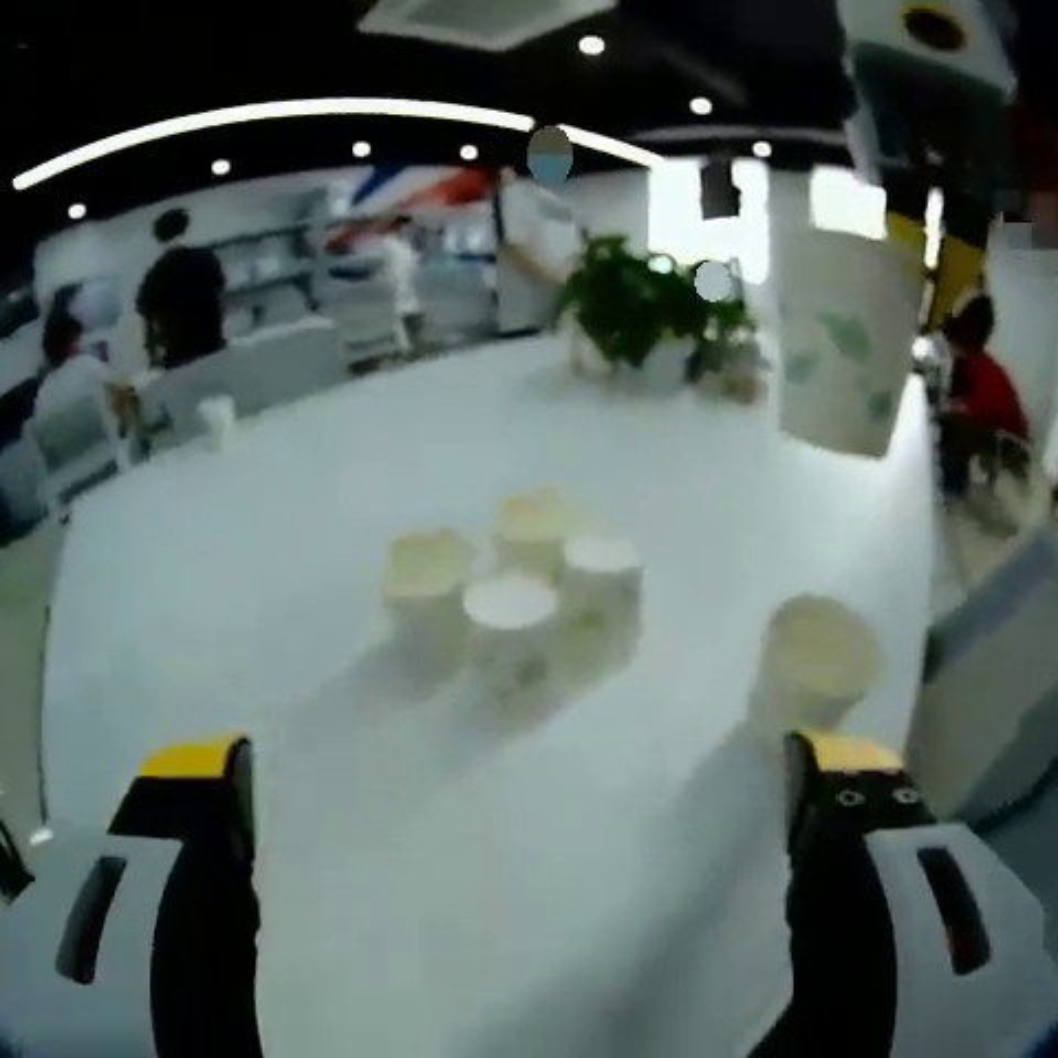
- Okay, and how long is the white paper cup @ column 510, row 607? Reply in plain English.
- around 71 mm
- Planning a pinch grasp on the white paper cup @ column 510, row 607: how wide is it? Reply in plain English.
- My estimate is 45 mm.
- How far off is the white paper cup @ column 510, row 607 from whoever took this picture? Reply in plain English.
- I'd estimate 256 mm.
